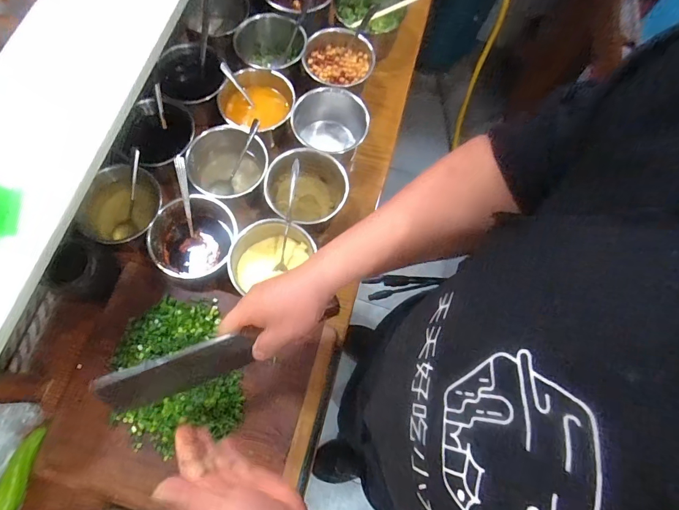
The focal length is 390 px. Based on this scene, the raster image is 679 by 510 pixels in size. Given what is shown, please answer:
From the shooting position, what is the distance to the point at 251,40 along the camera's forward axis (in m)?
0.759

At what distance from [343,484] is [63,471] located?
93.9 centimetres

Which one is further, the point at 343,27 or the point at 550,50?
the point at 550,50

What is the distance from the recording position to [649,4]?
3.327 ft

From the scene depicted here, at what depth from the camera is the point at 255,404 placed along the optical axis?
21.65 inches

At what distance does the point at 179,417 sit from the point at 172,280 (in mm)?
199

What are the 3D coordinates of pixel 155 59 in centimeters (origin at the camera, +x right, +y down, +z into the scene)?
(-33.1, -35.0, 67.5)

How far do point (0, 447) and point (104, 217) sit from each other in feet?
1.154

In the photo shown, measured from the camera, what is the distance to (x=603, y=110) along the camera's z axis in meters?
0.317

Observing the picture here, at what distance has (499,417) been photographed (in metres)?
0.237

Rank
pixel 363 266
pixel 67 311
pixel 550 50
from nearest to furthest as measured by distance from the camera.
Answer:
pixel 363 266 < pixel 67 311 < pixel 550 50

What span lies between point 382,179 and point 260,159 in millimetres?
231

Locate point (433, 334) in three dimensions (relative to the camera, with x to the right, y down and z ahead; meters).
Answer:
(0.071, 0.060, 0.306)

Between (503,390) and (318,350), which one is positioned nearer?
(503,390)

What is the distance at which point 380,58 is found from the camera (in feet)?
2.693

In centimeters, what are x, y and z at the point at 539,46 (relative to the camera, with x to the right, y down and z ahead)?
(77.4, -81.3, 159.9)

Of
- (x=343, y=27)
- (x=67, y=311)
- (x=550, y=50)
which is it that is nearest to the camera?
(x=67, y=311)

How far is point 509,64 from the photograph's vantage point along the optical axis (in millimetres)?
1672

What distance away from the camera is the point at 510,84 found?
171.8 cm

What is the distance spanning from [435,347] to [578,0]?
1.678 meters

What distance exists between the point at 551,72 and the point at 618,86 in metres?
1.604

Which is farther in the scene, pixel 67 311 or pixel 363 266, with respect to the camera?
pixel 67 311

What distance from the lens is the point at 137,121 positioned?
0.642 meters
